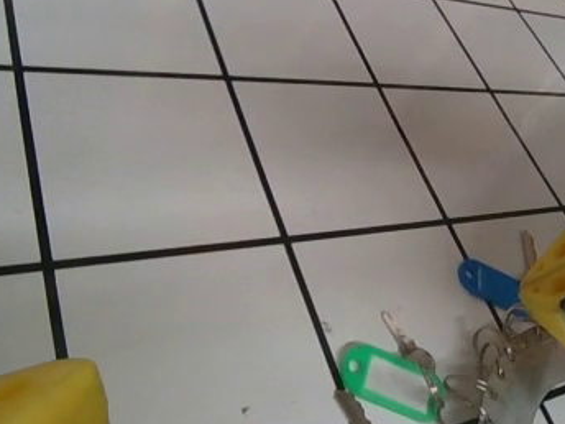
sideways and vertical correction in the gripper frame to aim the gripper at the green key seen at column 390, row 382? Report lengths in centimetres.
0.7 cm to the right, 13.6 cm down

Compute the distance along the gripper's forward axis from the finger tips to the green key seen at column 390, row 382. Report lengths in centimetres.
approx. 13.4 cm

